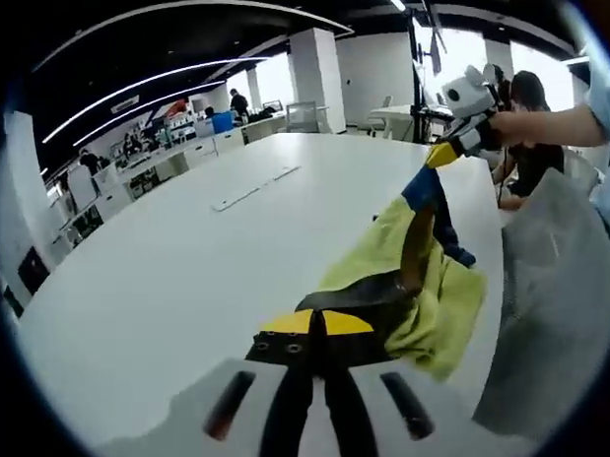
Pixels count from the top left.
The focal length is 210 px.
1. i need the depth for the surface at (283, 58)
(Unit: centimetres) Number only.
400.4
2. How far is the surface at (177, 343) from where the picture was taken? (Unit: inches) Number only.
8.0
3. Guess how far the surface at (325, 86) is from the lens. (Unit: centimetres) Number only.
350.2
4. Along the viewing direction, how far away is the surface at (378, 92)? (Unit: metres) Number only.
3.765
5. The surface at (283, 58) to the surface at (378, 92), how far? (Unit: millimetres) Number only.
2610
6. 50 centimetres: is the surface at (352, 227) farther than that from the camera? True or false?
false
